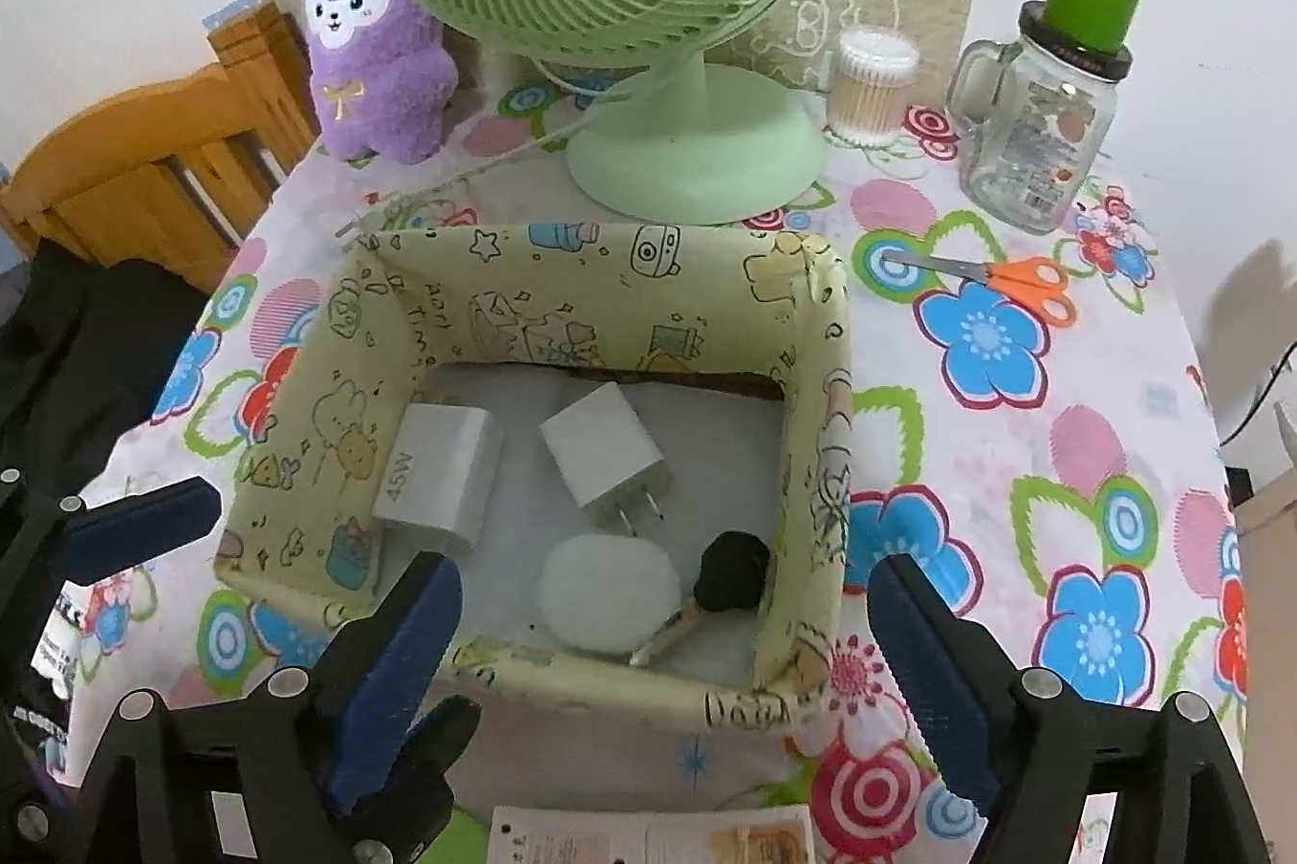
The horizontal direction the charger must move in the image to reach the paper tag is right.
To get the black key seen at (x=730, y=577) to the position of the adapter seen at (x=606, y=458), move it in camera terms 4.8cm to the left, 4.5cm up and 1.3cm forward.
Vertical direction of the black key from the paper tag in the frame: up
Considering only the image's vertical axis, the way the paper tag lies from the puff is down.
In this shot, the vertical image direction of the paper tag with respect to the charger is down.
